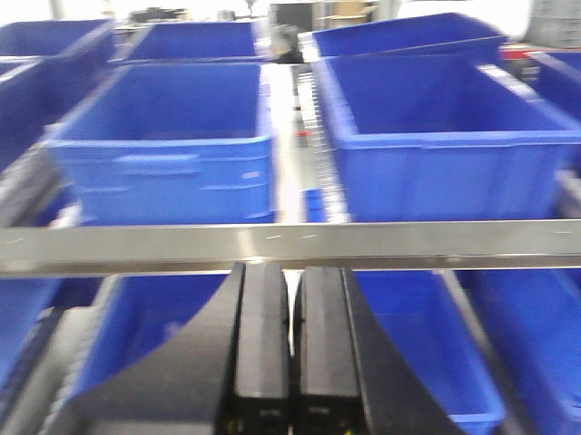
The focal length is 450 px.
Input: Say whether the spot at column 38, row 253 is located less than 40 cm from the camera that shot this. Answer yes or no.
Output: no
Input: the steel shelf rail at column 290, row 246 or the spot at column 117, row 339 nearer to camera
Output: the steel shelf rail at column 290, row 246
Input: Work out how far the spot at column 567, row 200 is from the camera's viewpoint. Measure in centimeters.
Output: 76.9 cm
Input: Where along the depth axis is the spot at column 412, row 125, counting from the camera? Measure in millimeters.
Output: 1087 mm
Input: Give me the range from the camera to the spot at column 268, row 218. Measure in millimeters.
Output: 721 mm
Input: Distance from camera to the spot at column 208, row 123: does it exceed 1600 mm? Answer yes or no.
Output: no
